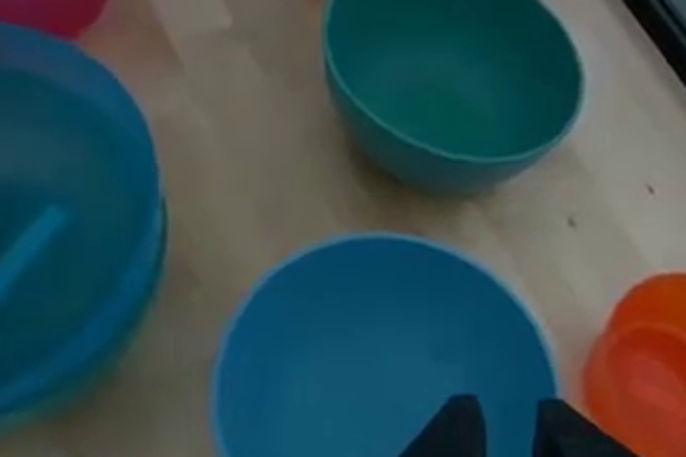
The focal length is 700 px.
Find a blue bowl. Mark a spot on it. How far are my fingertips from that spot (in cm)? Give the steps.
Where the fingertips would meet: at (499, 429), depth ≈ 10.9 cm
Blue bowl: at (374, 385), depth ≈ 34.9 cm
Forward = object depth − fingertip depth = 34.9 − 10.9 = 24.0 cm
Right of the fingertips ≈ -3.9 cm
Down from the fingertips ≈ 1.9 cm
Total distance = √(forward² + right² + down²) = √(24.0² + (-3.9)² + 1.9²) = 24.4 cm
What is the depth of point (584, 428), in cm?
9.2
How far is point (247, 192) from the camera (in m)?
0.397
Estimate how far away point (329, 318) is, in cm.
33.8
